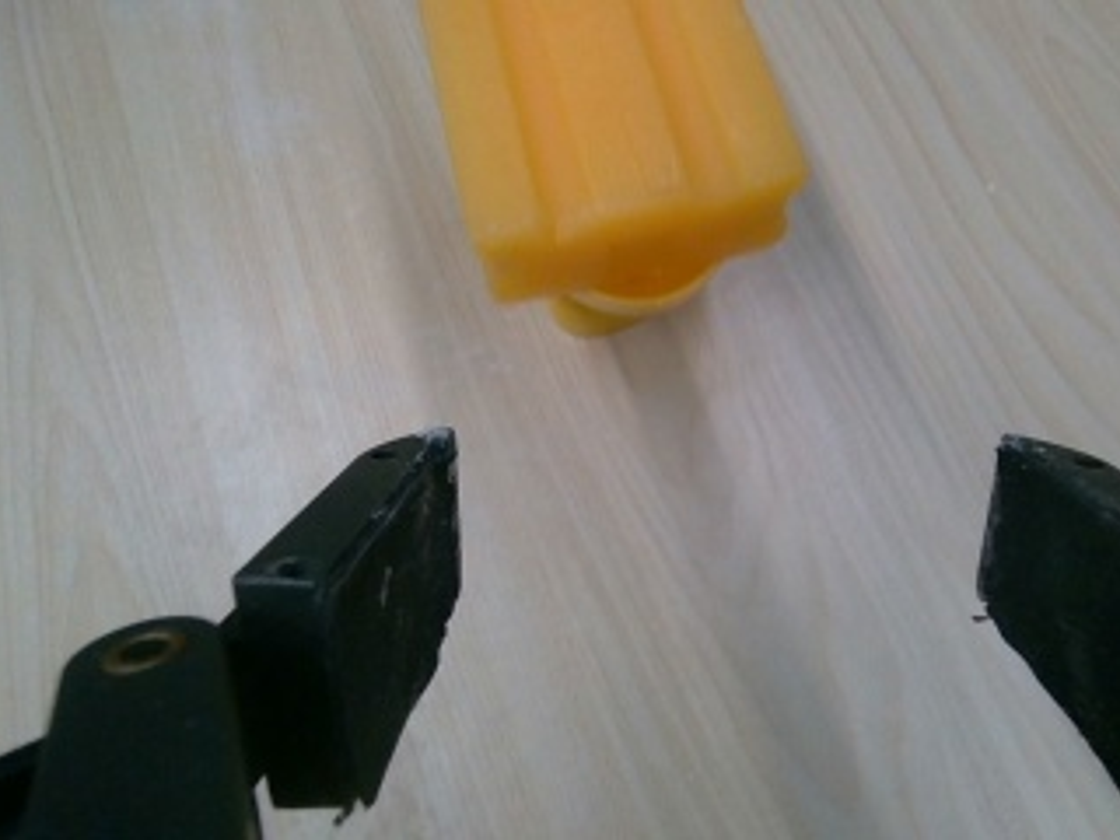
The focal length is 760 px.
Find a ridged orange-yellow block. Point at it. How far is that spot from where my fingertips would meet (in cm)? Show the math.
Where the fingertips would meet: at (706, 463), depth ~ 11.2 cm
Ridged orange-yellow block: at (628, 166), depth ~ 15.4 cm
Forward = object depth - fingertip depth = 15.4 - 11.2 = 4.2 cm
Right of the fingertips ~ -1.2 cm
Down from the fingertips ~ -5.8 cm
Distance = sqrt(forward**2 + right**2 + down**2) = sqrt(4.2**2 + (-1.2)**2 + (-5.8)**2) = 7.3 cm
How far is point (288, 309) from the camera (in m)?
0.24
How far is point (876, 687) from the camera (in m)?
0.21
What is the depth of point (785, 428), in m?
0.23
